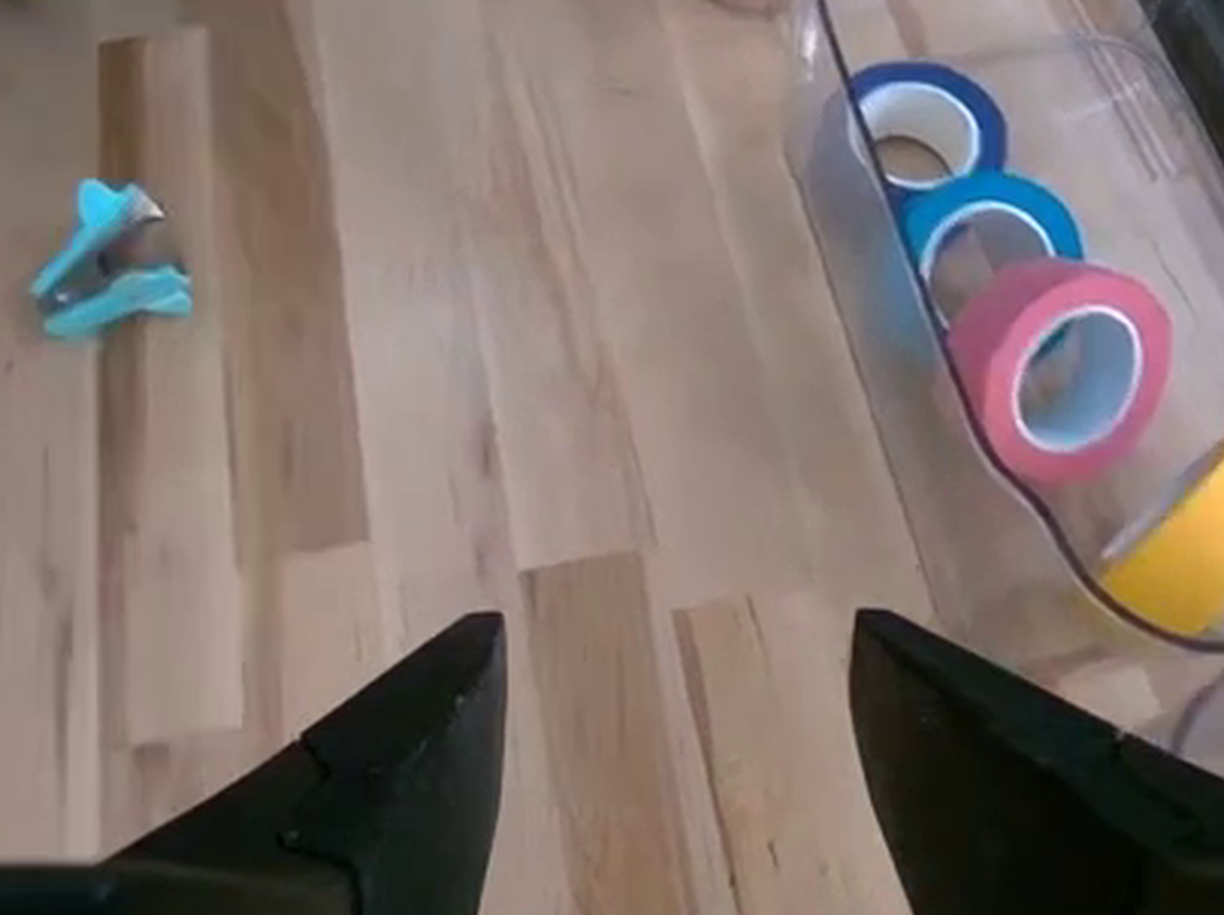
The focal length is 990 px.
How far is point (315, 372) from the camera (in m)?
0.34
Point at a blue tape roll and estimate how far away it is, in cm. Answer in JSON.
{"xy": [926, 104], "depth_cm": 33.7}
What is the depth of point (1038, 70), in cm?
37.2
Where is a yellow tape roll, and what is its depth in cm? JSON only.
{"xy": [1189, 560], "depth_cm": 24.4}
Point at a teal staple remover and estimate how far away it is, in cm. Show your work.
Pixel: (113, 279)
Edges: (87, 181), (117, 317)
Apparent size = √((117 − 87)² + (317 − 181)²) = 139 px
True size ≈ 4.8 cm
Distance from the camera = focal length × true size ÷ apparent size = 990 × 4.8 ÷ 139 = 34.2 cm
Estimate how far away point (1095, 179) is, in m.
0.35
